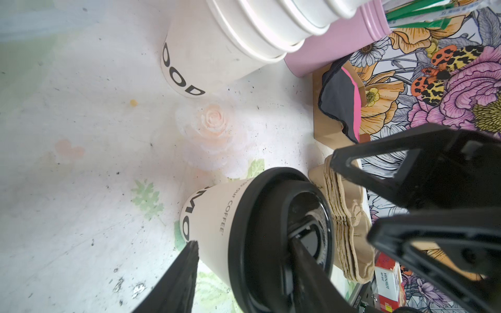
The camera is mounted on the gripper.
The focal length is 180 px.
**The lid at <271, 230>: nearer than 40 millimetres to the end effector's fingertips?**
yes

